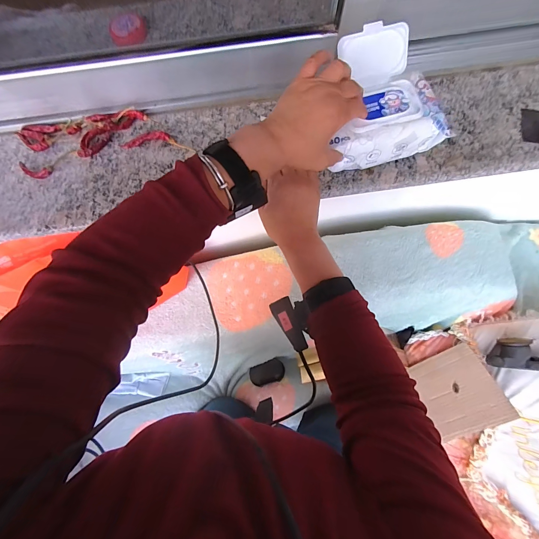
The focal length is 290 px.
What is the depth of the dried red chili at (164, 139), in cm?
42.5
